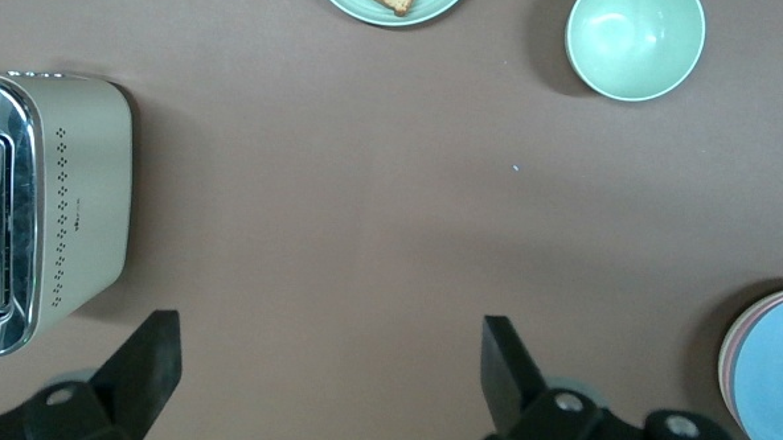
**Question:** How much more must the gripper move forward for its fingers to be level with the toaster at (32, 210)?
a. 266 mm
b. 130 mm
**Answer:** a

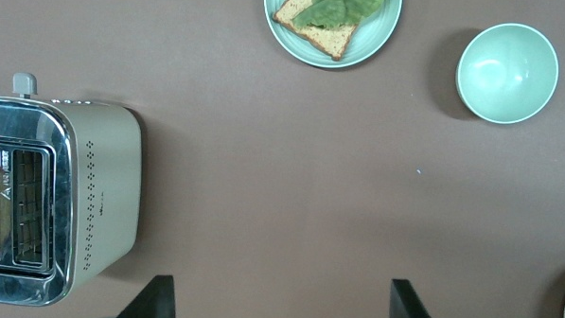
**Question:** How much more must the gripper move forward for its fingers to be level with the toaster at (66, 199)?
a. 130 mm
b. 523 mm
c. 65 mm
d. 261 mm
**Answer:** d

